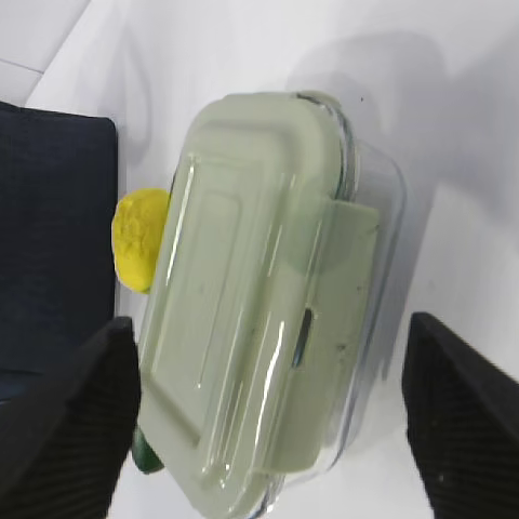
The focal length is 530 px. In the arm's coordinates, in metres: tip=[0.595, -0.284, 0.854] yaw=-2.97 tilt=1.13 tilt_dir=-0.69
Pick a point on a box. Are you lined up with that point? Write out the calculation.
Box: pixel (260, 314)
Where the gripper would land if it went straight down: (468, 369)
Gap right in the image: about -0.032 m
Gap up in the image: about 0.016 m
Image right, in the arm's axes = (cos(yaw), sin(yaw)) = (cos(-2.97), sin(-2.97)) = (-0.985, -0.171)
Image up, in the arm's axes = (-sin(yaw), cos(yaw)) = (0.171, -0.985)
Move = gap right * image right + gap up * image up = -0.032 * (-0.985, -0.171) + 0.016 * (0.171, -0.985) = (0.034, -0.010) m
Target = tip + move = (0.595, -0.284) + (0.034, -0.010) = (0.629, -0.294) m
Length of the move = sqrt(0.034^2 + (-0.010)^2) = 0.035 m
Lined up (within 0.02 m)? 0.035 >= 0.02, so no
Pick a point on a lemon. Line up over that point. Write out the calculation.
Lemon: pixel (141, 238)
Where the gripper would land if it went straight down: (468, 369)
Gap right in the image: about -0.178 m
Gap up in the image: about 0.087 m
Image right, in the arm's axes = (cos(yaw), sin(yaw)) = (cos(-2.97), sin(-2.97)) = (-0.985, -0.171)
Image up, in the arm's axes = (-sin(yaw), cos(yaw)) = (0.171, -0.985)
Move = gap right * image right + gap up * image up = -0.178 * (-0.985, -0.171) + 0.087 * (0.171, -0.985) = (0.190, -0.055) m
Target = tip + move = (0.595, -0.284) + (0.190, -0.055) = (0.785, -0.339) m
Length of the move = sqrt(0.190^2 + (-0.055)^2) = 0.198 m
Lined up already (within 0.02 m)? 0.198 >= 0.02, so no
